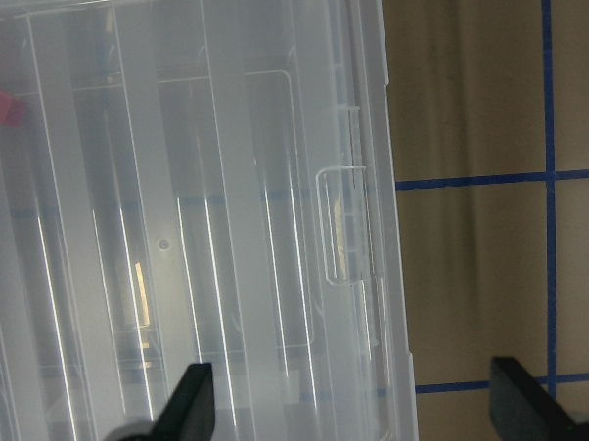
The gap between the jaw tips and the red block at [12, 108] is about 43.7 centimetres.
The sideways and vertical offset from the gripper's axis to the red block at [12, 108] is 30.4 centimetres left and 12.1 centimetres up.
